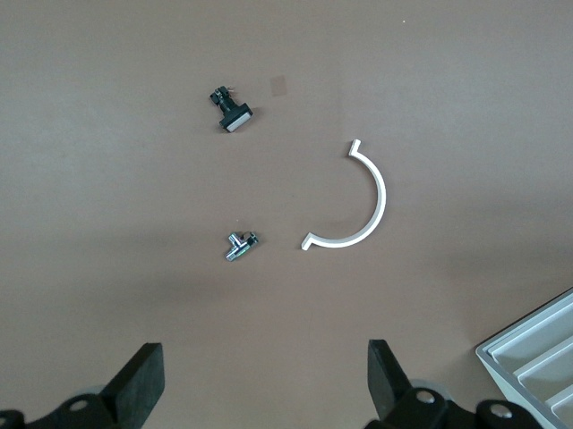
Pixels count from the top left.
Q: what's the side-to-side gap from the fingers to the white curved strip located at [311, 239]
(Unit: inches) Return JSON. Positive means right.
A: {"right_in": 1.8}
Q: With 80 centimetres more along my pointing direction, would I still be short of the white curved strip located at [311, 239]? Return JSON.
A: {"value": false}
